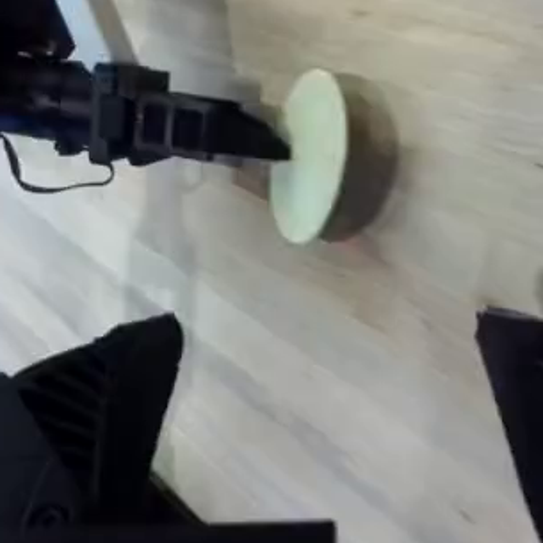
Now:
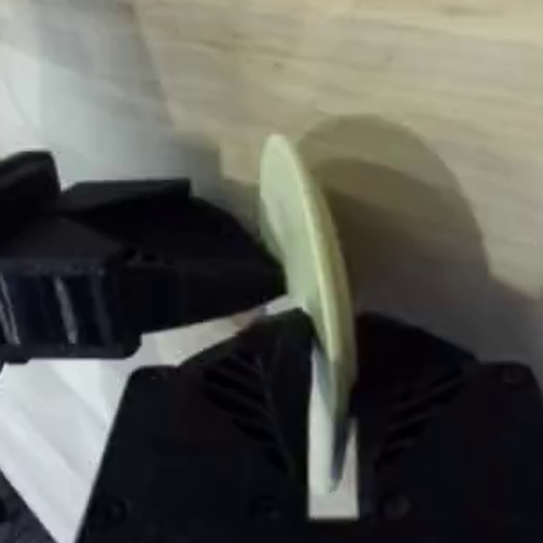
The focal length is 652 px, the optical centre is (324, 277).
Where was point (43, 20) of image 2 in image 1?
[160, 5]
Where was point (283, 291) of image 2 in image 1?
[288, 157]
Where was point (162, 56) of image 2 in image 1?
[241, 33]
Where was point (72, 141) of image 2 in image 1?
hidden
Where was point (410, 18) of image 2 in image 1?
[378, 26]
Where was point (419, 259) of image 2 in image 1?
[362, 139]
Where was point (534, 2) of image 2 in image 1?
[429, 25]
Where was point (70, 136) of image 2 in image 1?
hidden
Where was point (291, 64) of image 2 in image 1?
[316, 42]
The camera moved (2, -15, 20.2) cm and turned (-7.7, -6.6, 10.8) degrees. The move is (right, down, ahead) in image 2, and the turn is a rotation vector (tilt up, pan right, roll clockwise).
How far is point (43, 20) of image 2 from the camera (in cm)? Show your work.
Same point in image 1: (160, 5)
Lens distortion: small
Without the rotation = (160, 5) rotated by (7.7, 6.6, -10.8) degrees = (172, -64)
Disparity in x = 172 - 43 = 129 px
Pixels from centre = 172 - 324 = -152 px
Depth = (focal length · move right - pixels from centre · move ahead) / disparity = (652 · 2 - (-152) · 20.2) / 129 = (1304 - (-3070.4)) / 129 = 4374.4 / 129 = 33.9 cm
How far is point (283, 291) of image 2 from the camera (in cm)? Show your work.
Same point in image 1: (288, 157)
Lens distortion: small
Without the rotation = (288, 157) rotated by (7.7, 6.6, -10.8) degrees = (332, 66)
Disparity in y = 66 - 291 = -225 px
Pixels from centre = 66 - 277 = -211 px
Depth = (focal length · move down - pixels from centre · move ahead) / disparity = (652 · (-15) - (-211) · 20.2) / (-225) = (-9780 - (-4262.2)) / (-225) = -5517.8 / (-225) = 24.5 cm
